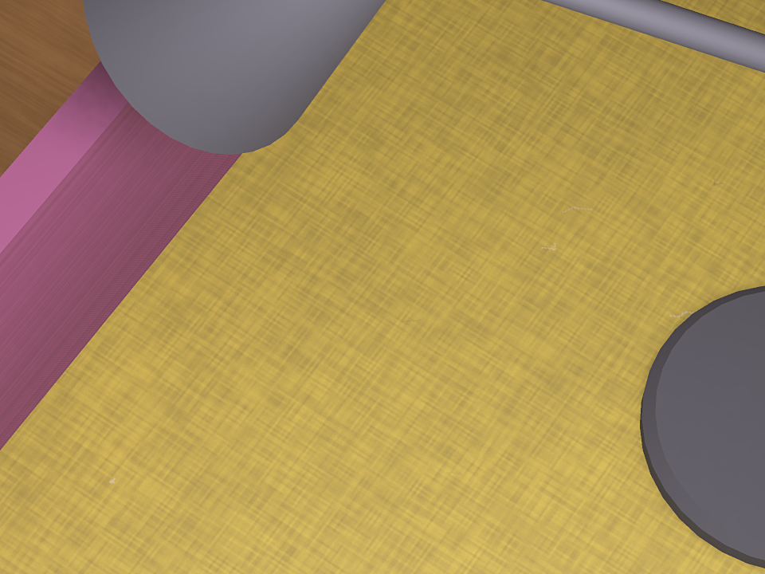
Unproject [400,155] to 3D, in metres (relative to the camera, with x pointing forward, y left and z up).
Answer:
(1.155, -0.008, 0.058)

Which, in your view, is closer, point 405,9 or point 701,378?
point 701,378

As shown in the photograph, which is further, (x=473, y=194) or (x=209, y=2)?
(x=473, y=194)

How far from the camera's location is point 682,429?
1.08 m

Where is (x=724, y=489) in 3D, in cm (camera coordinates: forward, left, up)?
(106.5, -13.9, -8.2)

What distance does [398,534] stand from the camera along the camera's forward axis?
107.2cm

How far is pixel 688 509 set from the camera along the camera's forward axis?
106.4 cm

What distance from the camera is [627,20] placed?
843 millimetres

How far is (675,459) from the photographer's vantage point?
107.1 centimetres

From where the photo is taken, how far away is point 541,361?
3.641 feet

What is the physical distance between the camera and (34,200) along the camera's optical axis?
98.5 cm

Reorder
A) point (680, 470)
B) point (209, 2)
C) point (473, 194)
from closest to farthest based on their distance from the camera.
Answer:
point (209, 2)
point (680, 470)
point (473, 194)

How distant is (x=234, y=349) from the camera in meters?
1.11

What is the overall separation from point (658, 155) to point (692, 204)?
28 millimetres

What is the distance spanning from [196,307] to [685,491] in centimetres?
22.2

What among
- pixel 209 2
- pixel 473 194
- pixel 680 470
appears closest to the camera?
pixel 209 2

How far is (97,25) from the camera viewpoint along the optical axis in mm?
865

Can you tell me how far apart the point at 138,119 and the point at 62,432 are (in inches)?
5.79

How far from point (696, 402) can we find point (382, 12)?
9.49 inches

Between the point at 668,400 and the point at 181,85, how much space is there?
1.014ft

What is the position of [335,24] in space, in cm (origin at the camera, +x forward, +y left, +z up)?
(84.3, 1.5, 8.4)

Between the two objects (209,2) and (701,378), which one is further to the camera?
(701,378)

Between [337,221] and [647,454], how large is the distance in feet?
0.56
